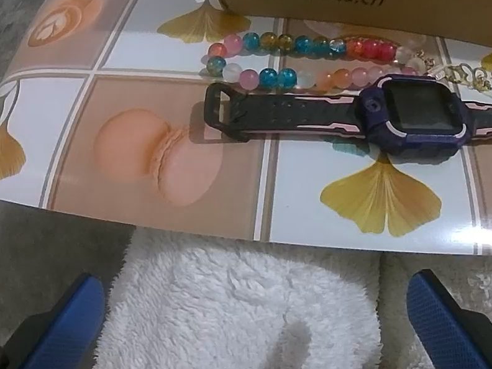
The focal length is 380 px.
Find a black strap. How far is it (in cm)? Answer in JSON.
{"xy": [241, 113], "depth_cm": 16.9}
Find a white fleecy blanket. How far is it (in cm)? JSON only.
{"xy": [248, 366], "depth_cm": 14.6}
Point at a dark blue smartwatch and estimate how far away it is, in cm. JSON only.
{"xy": [403, 113], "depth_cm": 16.1}
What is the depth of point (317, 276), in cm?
16.1
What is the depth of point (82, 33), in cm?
20.8
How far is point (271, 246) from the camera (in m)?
0.160
